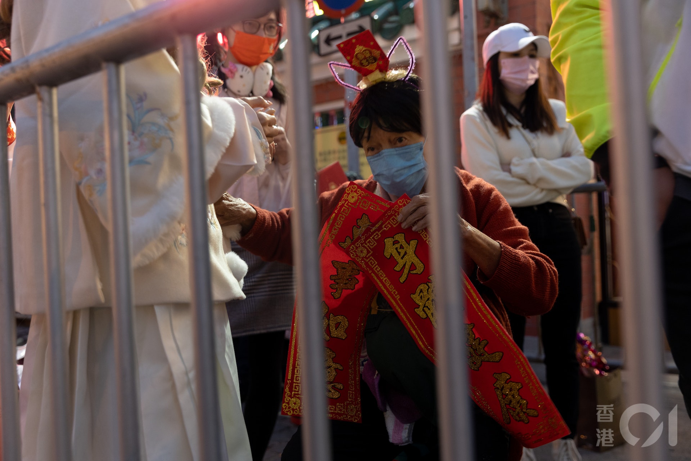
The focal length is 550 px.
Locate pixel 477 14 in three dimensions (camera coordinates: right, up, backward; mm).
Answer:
(1023, 1682, -4266)

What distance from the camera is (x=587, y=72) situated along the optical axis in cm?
114

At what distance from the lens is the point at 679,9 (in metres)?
0.99

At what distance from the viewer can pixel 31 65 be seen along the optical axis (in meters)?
0.81

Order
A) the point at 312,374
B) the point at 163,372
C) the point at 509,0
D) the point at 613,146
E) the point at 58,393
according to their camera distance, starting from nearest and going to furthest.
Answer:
the point at 613,146, the point at 312,374, the point at 58,393, the point at 163,372, the point at 509,0

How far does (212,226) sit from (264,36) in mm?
1231

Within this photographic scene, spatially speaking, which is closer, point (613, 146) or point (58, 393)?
point (613, 146)

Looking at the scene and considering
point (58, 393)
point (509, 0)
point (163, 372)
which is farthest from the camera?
point (509, 0)

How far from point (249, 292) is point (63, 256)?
1204 mm

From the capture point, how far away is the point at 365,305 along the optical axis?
4.25 ft

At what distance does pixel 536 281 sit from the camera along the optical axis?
132 centimetres

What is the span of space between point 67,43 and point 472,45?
7.31 feet

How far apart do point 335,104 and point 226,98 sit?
446cm

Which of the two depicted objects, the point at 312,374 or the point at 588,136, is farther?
the point at 588,136

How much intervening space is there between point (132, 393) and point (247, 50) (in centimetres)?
168

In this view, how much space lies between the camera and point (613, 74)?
46 centimetres

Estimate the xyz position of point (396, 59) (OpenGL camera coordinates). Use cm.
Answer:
(21, 70, -225)

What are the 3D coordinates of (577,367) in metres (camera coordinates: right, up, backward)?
(0.95, -0.56, -2.24)

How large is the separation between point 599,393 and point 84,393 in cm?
217

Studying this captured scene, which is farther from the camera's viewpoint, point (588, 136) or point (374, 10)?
point (374, 10)

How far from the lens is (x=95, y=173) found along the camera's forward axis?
89 cm

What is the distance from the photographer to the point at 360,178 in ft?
9.77

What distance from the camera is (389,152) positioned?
55.7 inches
